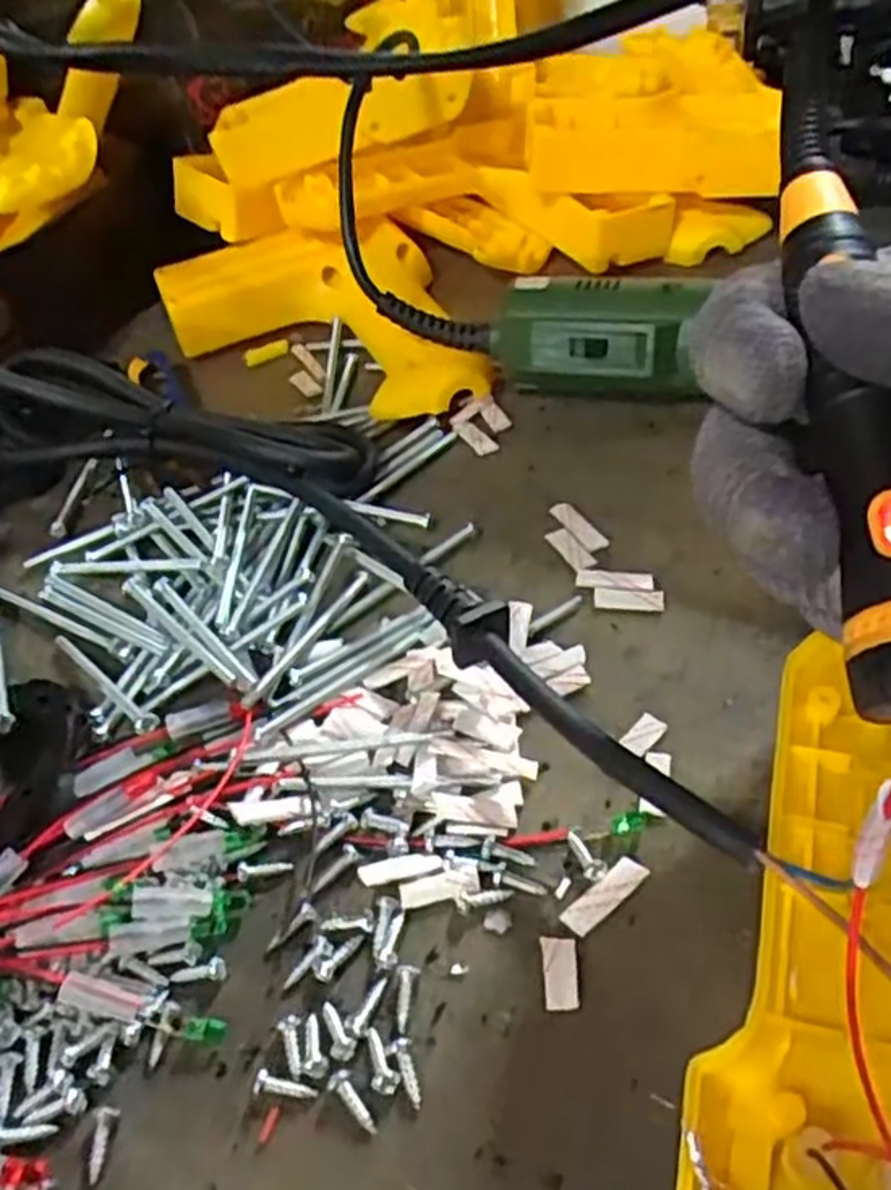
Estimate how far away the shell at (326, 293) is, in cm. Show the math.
Edge pixels: (155, 271), (490, 388)
Physical size ≈ 14.4 cm
Size in the image = √((490 - 155)² + (388 - 271)²) = 355 px
Focal length ≈ 940 px
Depth = focal length · physical size / size in the image = 940 · 14.4 / 355 = 38.1 cm
